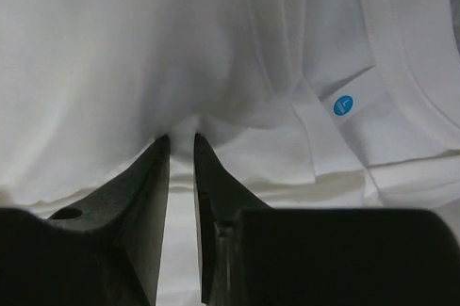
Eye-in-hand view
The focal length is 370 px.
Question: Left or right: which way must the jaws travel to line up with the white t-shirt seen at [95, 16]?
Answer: left

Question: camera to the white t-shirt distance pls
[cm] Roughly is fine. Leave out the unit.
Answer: 11

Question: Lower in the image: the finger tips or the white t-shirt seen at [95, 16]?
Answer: the finger tips

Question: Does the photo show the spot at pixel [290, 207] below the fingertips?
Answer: yes

